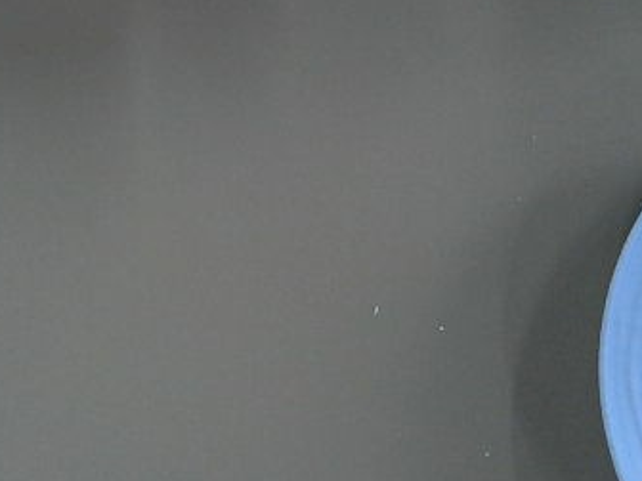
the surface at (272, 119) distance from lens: 36.2 centimeters
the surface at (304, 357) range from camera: 36.1 centimeters
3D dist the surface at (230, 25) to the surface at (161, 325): 12.6 centimeters
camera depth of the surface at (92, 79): 35.7 centimeters
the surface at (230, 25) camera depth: 36.2 centimeters
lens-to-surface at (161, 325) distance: 35.7 centimeters
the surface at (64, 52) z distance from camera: 35.7 centimeters
